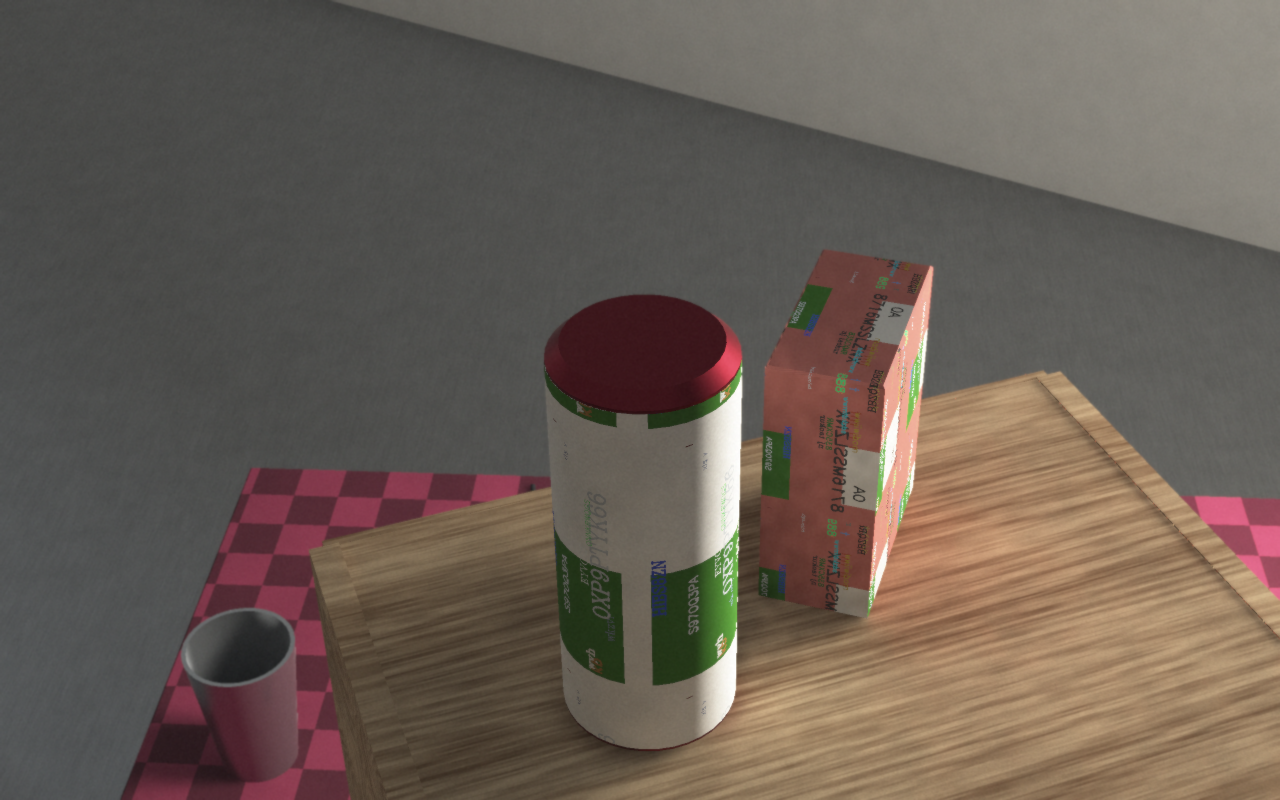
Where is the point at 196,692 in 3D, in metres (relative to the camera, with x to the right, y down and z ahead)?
(-0.296, 0.195, 1.196)

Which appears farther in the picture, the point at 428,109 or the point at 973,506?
the point at 428,109

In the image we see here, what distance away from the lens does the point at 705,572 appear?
1.635 feet

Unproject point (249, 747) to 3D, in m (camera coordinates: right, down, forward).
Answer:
(-0.266, 0.237, 1.218)

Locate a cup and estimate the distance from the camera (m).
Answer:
(248, 708), 1.191 m

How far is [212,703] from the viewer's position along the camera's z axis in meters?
1.19

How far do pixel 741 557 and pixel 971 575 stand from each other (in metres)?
0.08

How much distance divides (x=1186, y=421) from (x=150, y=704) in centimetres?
174.2

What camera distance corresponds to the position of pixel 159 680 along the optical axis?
258.3 centimetres

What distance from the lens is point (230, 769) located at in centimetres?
124.3

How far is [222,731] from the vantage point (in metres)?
1.21

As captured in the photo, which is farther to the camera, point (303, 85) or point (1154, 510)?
point (303, 85)

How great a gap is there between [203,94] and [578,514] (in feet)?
12.51

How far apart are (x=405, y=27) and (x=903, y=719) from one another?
13.163ft

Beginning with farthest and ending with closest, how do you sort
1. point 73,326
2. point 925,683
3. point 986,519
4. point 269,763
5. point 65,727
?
point 73,326, point 65,727, point 269,763, point 986,519, point 925,683

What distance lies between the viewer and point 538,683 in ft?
1.84

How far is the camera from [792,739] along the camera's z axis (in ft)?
1.77

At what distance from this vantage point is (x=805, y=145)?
385.2 centimetres
